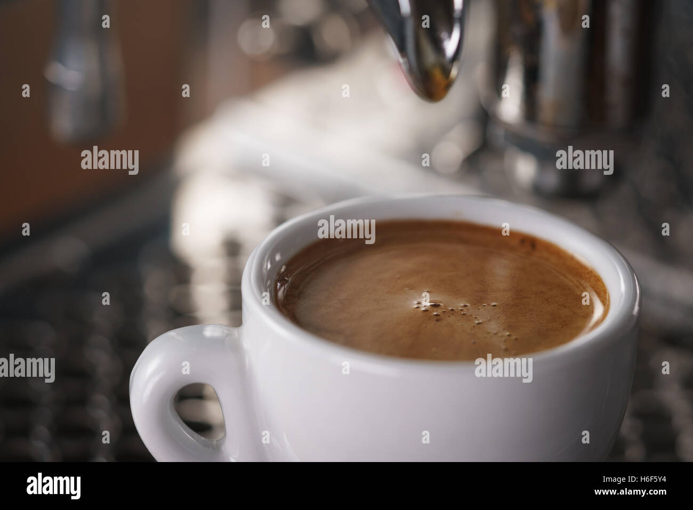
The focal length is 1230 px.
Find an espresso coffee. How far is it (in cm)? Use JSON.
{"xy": [441, 292], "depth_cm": 22.0}
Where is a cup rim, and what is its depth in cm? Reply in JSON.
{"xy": [377, 359], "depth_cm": 18.4}
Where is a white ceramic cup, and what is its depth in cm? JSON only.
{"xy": [379, 389], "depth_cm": 18.4}
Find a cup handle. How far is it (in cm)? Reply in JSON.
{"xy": [180, 371], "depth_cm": 20.3}
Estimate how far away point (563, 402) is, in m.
0.187
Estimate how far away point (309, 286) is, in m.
0.223
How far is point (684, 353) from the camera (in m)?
0.280
